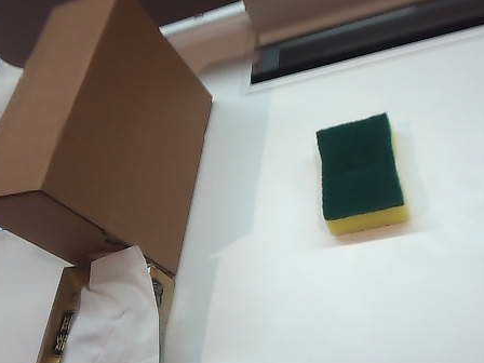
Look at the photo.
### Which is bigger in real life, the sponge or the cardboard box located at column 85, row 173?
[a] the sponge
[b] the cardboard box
b

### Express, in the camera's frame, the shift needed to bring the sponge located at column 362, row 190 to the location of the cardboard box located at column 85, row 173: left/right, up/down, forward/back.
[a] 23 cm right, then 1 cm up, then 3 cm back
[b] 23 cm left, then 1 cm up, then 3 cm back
b

